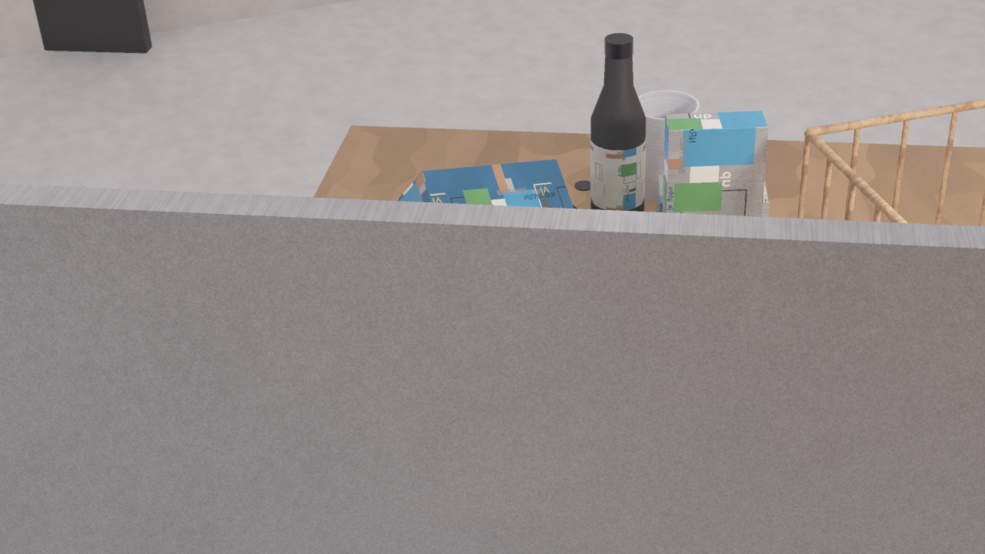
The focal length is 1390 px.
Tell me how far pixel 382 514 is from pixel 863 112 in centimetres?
324.2

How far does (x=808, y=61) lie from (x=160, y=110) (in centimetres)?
188.4

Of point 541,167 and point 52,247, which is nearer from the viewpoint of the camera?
point 52,247

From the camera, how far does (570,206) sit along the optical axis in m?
1.445

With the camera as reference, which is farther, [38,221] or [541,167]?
[541,167]

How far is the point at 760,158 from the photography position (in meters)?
1.377

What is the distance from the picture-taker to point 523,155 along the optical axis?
1.737 m

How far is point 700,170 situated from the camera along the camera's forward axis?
1.384 m

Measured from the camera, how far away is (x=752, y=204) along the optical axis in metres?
1.405

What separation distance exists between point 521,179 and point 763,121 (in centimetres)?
25.1

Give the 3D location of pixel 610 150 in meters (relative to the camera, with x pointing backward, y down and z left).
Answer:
(-1.494, -0.136, -0.127)

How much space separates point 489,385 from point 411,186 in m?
0.701

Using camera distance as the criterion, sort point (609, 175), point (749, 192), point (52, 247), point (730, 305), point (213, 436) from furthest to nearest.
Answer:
1. point (609, 175)
2. point (749, 192)
3. point (213, 436)
4. point (52, 247)
5. point (730, 305)

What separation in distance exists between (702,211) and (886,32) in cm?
306.0

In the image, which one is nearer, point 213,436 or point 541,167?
point 213,436

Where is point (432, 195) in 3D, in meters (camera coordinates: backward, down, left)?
(-1.374, -0.081, 0.059)

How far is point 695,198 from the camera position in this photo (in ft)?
4.600

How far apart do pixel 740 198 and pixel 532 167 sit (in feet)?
0.705

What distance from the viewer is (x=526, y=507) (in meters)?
0.764

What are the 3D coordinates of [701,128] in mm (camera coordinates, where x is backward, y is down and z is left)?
(-1362, -146, -205)

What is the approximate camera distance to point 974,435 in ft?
2.267

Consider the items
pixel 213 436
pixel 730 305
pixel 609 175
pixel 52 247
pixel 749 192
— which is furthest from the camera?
pixel 609 175

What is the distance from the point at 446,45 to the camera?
4.283 metres
